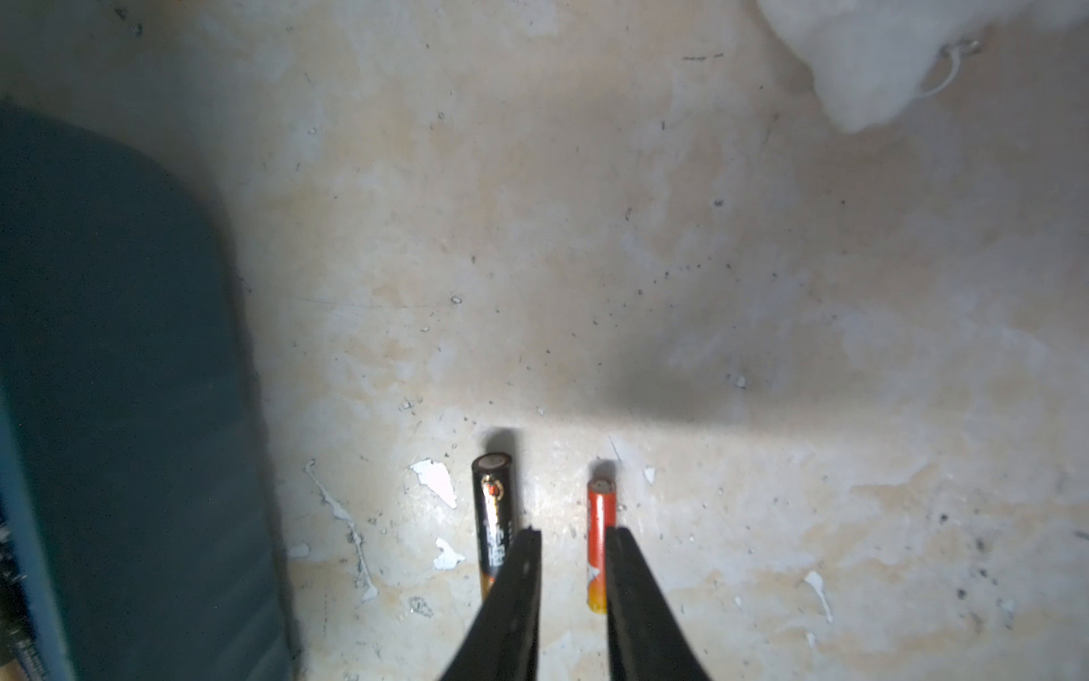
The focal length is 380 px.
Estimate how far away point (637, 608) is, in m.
0.068
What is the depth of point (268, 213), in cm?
13.1
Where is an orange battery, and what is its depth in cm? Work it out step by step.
Position in the image: (603, 488)
Edge pixels: (602, 478), (602, 613)
Size in pixels = 613 - 478 = 135 px
Actual size: about 4.4 cm
Depth = focal length * actual size / size in pixels = 380 * 4.4 / 135 = 12.4 cm
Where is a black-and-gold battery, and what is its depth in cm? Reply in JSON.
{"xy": [493, 490], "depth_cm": 12.5}
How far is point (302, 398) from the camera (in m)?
0.139
